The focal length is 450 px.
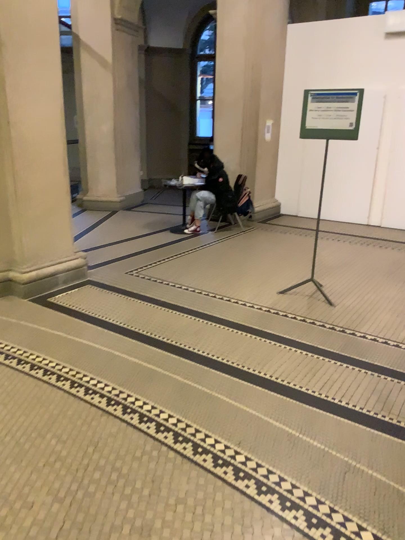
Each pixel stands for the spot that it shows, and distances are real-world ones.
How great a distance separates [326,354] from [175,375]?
3.58 ft

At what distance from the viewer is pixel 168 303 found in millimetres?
3943

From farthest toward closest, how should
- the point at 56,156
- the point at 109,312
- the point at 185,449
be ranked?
the point at 56,156
the point at 109,312
the point at 185,449

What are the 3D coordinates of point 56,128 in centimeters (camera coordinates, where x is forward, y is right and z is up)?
(404, -131, 122)

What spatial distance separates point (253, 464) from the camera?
209 centimetres

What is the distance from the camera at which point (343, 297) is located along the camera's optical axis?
13.7ft

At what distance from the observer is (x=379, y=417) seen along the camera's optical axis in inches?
96.3

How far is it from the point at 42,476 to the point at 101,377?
83 centimetres

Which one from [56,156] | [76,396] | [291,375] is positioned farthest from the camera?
[56,156]

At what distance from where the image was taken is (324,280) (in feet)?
15.2

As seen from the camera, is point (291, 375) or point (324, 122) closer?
point (291, 375)

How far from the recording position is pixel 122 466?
206 cm

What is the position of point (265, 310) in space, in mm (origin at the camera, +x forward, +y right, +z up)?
(3854, 552, -396)

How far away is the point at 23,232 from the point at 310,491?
318cm

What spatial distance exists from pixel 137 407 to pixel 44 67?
2944 millimetres

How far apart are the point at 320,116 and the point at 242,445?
9.12 ft

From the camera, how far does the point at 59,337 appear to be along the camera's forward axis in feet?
10.8

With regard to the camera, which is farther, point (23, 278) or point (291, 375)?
point (23, 278)

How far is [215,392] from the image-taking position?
2658mm

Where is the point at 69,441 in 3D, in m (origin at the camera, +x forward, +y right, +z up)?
(2.22, -0.65, -0.88)

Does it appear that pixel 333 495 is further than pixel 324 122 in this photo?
No

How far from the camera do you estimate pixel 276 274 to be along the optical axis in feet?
15.6

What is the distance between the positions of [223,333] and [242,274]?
1401 millimetres
